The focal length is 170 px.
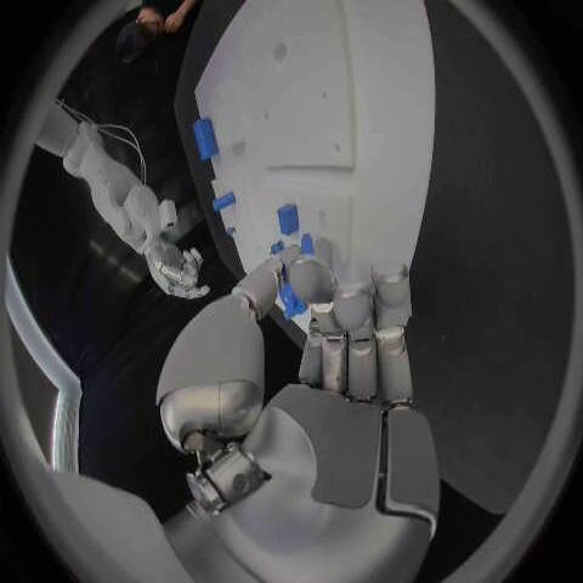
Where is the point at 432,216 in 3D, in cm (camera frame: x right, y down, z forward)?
(8.2, -3.6, 7.7)

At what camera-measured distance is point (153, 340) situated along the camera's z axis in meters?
0.88

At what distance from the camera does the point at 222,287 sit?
1.10m

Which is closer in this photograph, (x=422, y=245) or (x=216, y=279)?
(x=422, y=245)

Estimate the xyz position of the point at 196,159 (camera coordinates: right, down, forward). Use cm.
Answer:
(-30.3, -32.4, 39.9)

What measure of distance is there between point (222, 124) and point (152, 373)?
42.60 inches

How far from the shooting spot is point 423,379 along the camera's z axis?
0.441 ft

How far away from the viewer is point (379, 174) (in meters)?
0.09

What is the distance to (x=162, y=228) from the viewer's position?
285mm

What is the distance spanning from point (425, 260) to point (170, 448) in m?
0.93

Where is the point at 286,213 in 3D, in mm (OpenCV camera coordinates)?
(-8, -57, 147)

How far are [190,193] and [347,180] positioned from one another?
1.01 m

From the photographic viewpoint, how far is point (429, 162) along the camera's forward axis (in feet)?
0.21

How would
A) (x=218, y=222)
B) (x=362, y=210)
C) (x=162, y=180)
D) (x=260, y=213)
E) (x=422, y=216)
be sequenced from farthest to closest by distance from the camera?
(x=162, y=180)
(x=218, y=222)
(x=260, y=213)
(x=362, y=210)
(x=422, y=216)

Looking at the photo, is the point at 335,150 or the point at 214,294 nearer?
the point at 335,150

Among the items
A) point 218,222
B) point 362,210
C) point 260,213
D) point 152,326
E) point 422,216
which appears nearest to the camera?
point 422,216

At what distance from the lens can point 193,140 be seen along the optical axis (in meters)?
0.34

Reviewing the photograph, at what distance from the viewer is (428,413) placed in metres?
0.14

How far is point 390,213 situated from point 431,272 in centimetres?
4.4

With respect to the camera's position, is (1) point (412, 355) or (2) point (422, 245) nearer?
(2) point (422, 245)

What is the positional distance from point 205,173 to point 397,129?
18.61 inches

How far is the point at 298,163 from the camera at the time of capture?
12.7 centimetres

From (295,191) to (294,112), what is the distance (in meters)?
0.06
